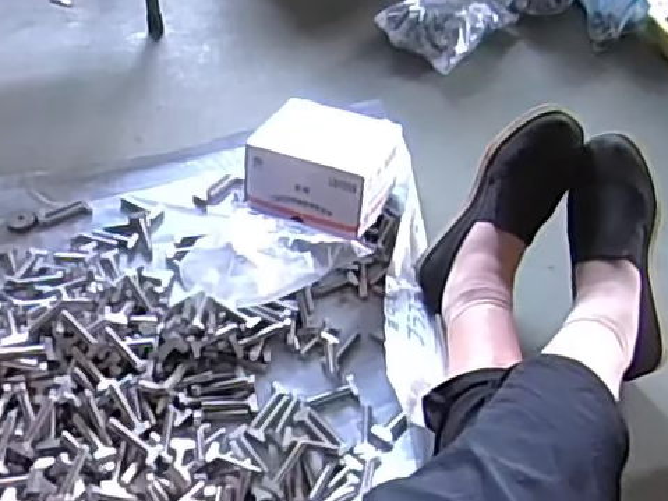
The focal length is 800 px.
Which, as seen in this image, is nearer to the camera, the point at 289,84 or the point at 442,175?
the point at 442,175

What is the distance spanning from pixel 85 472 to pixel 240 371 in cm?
17.5

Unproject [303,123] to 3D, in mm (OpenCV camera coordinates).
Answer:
(-36, -150, 941)

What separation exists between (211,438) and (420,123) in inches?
21.43

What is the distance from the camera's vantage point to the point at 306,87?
1153 millimetres

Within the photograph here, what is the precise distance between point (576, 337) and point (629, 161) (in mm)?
201

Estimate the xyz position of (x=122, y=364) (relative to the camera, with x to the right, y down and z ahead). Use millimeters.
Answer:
(-203, 108, 779)

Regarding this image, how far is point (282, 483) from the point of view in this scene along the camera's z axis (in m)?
0.746

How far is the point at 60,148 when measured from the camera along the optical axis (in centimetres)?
103.6

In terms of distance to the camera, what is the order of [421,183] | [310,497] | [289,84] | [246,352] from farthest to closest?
[289,84] → [421,183] → [246,352] → [310,497]

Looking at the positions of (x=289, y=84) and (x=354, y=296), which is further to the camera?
(x=289, y=84)

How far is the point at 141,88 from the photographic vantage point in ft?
3.714

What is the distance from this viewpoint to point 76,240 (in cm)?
92.9

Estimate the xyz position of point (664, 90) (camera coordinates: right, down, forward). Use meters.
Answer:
(0.494, -0.240, 1.184)

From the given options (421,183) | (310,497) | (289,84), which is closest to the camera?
(310,497)

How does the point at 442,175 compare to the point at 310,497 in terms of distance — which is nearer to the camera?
the point at 310,497

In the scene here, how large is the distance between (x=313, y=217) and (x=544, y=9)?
0.611m

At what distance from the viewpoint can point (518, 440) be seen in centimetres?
56.9

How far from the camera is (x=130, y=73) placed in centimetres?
115.6

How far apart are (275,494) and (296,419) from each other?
0.266 ft

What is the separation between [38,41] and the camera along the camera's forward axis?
118.0cm

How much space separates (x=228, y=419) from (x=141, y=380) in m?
0.091

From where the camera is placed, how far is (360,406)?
2.663 ft
